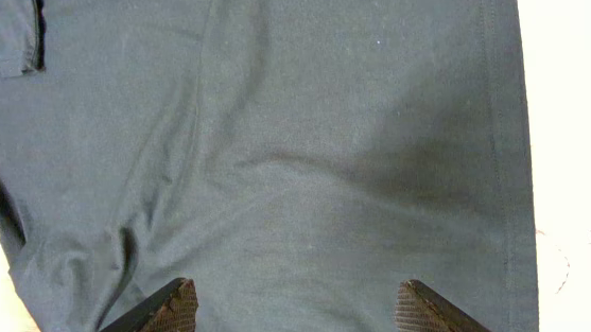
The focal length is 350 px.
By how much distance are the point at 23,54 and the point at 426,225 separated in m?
0.425

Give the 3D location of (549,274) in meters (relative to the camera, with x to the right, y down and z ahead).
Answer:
(0.180, 0.077, 0.241)

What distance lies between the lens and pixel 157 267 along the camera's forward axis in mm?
359

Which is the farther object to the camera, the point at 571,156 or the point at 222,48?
the point at 222,48

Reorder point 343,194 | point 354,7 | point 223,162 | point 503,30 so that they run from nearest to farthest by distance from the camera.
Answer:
point 503,30
point 354,7
point 343,194
point 223,162

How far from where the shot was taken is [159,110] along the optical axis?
31.8 centimetres

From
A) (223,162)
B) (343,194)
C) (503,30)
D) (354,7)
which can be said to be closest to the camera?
(503,30)

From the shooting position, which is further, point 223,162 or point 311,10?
point 223,162

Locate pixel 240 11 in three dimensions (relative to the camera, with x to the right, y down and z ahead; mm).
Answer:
(-44, -123, 274)

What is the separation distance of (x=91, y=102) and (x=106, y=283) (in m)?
0.204

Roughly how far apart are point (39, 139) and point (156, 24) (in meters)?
0.200

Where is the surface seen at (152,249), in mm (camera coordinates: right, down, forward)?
(-149, 87, 356)

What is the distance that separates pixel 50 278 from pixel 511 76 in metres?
0.528

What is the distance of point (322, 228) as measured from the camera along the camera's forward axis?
0.287 meters

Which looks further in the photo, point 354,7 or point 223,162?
point 223,162

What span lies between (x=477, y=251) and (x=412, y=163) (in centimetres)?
8.1

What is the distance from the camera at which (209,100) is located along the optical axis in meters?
0.297

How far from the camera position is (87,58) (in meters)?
0.336

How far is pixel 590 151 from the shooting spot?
0.219 m

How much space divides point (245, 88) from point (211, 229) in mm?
135

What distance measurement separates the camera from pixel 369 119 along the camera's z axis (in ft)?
0.846

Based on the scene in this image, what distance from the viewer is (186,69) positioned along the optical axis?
0.301 m

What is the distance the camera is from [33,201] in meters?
0.404
